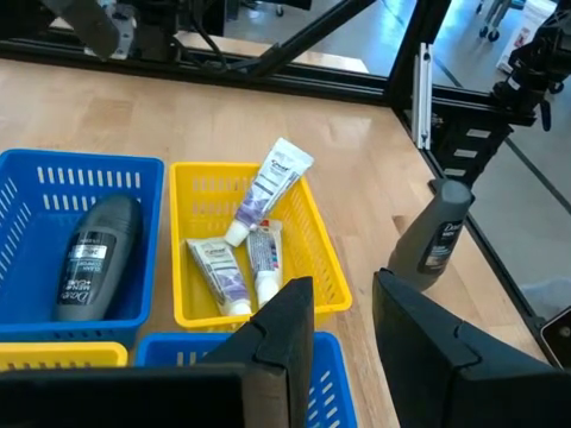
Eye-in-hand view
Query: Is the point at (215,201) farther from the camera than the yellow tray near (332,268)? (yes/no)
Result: yes
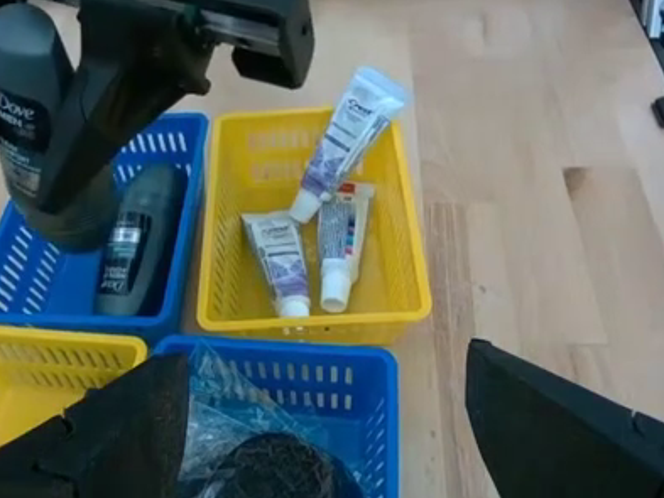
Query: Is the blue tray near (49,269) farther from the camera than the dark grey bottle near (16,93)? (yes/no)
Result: yes
